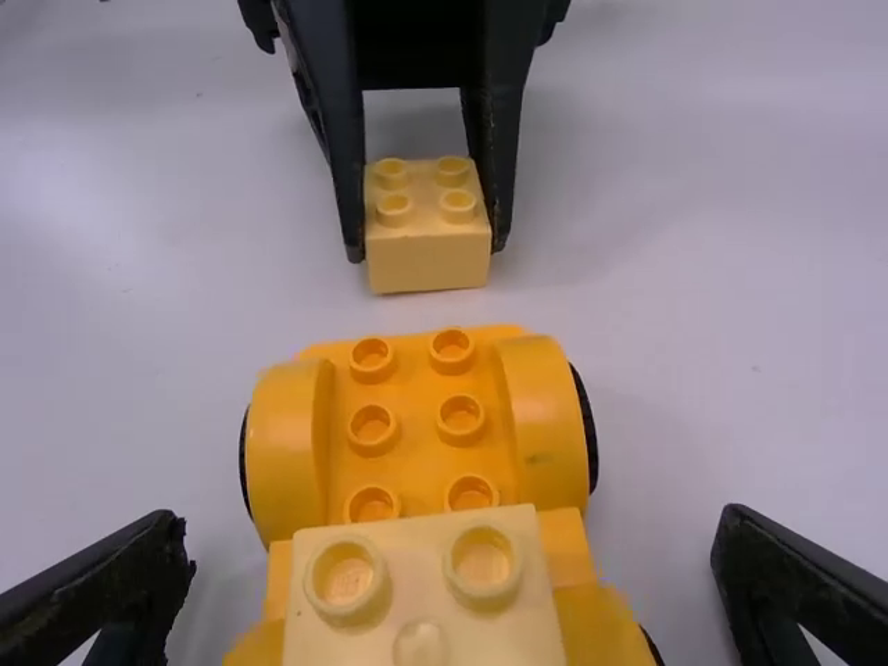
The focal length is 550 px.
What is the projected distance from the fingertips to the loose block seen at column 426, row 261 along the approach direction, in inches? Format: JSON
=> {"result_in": 3}
